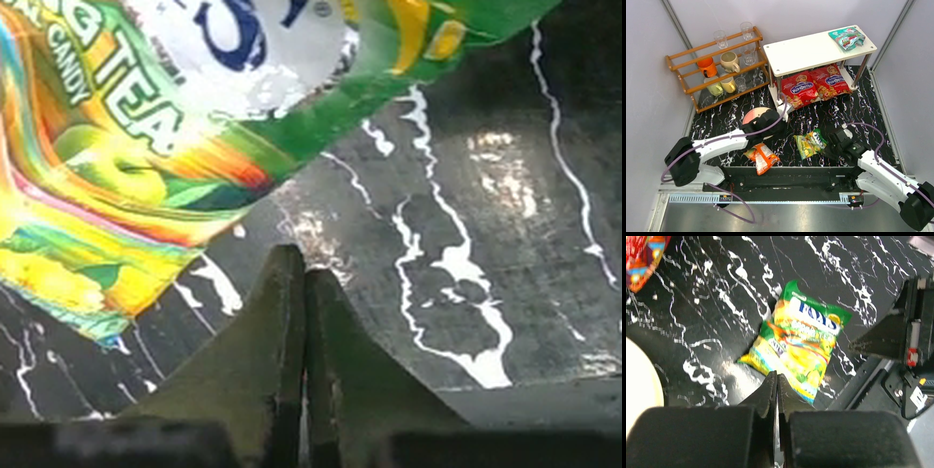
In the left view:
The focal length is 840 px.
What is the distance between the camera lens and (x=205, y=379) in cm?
9.3

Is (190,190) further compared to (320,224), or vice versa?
(320,224)

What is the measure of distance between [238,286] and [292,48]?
0.298 feet

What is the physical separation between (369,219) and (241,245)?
0.04 metres

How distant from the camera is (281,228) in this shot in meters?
0.20

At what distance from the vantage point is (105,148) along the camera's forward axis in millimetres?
157

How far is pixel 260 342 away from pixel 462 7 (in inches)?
2.49

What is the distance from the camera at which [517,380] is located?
0.19 meters

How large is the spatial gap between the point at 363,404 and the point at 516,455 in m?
0.05

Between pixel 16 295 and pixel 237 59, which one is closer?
pixel 237 59

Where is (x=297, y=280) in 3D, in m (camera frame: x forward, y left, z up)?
(0.132, 0.002, -0.007)

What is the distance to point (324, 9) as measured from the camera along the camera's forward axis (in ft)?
0.43

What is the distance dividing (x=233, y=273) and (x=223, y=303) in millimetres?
12

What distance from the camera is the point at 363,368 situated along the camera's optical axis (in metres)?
0.10

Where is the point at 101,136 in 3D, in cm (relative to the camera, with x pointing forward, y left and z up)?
(15.6, 3.9, 1.8)

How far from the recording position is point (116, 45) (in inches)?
5.74

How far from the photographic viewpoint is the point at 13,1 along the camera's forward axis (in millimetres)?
153

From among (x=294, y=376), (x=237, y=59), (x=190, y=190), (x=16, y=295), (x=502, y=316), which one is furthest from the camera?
(x=16, y=295)

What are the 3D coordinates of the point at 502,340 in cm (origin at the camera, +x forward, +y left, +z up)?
(18.8, -4.3, -2.3)

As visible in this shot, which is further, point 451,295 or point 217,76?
point 451,295

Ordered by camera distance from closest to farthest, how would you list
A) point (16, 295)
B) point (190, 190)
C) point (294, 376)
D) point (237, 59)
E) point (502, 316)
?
point (294, 376), point (237, 59), point (190, 190), point (502, 316), point (16, 295)

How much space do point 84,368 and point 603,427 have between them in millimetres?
153

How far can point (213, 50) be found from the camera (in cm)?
13.7
